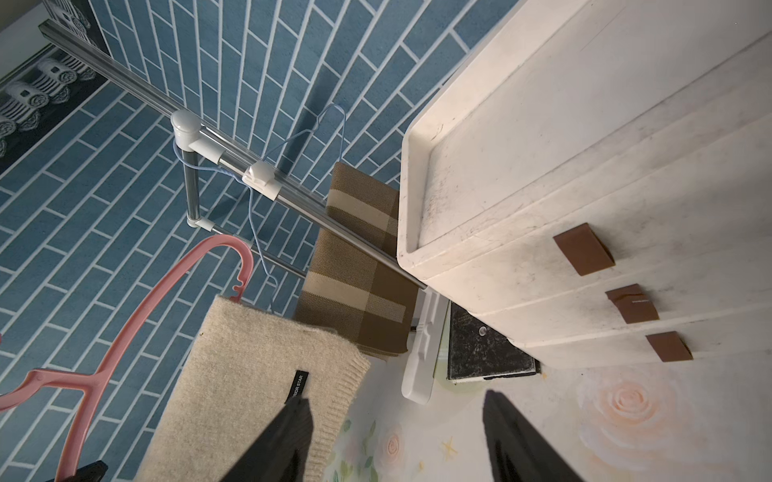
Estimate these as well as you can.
range to the striped cloth @ <358, 298> from gripper tips: 15 inches
camera-to-black notebook distance: 16 inches
TCP lateral offset to the black notebook: 6 inches to the right
